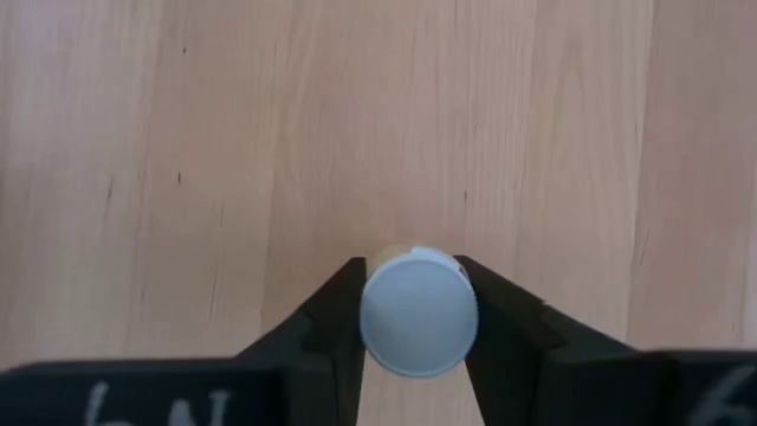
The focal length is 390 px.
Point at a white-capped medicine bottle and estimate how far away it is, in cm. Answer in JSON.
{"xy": [416, 318], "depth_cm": 8.2}
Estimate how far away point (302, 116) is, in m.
0.144
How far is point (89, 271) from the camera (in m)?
0.140
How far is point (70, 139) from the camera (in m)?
0.140
